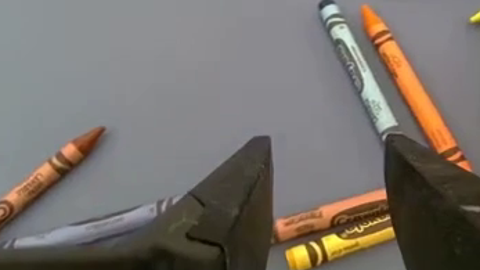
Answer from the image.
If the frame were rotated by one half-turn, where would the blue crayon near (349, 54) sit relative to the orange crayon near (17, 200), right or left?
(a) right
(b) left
b
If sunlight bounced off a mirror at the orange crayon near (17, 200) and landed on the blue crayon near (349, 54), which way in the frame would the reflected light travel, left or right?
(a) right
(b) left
a
